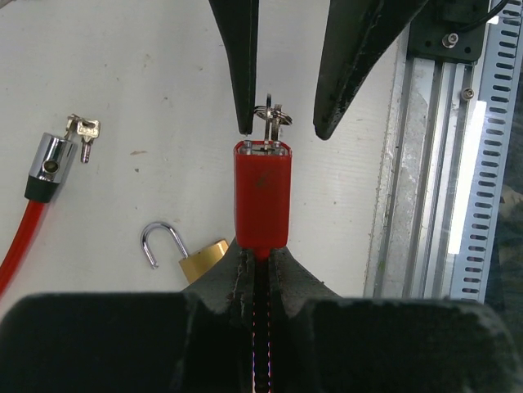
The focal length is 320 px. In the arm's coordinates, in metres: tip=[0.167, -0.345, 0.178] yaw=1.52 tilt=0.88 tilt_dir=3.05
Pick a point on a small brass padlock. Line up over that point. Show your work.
Small brass padlock: at (194, 265)
Spot straight below the gripper: (255, 219)
Offset right in the image: about -0.055 m
Offset up in the image: about -0.042 m
Image right, in the arm's axes = (cos(yaw), sin(yaw)) = (cos(1.52), sin(1.52)) = (0.051, 0.999)
Image up, in the arm's axes = (-sin(yaw), cos(yaw)) = (-0.999, 0.051)
Move = offset right * image right + offset up * image up = -0.055 * (0.051, 0.999) + (-0.042) * (-0.999, 0.051) = (0.039, -0.057) m
New position = tip + move = (0.167, -0.345) + (0.039, -0.057) = (0.206, -0.402) m
Distance to move = sqrt(0.039^2 + (-0.057)^2) = 0.069 m
Lined up before moving (within 0.02 m)? 0.069 >= 0.02, so no
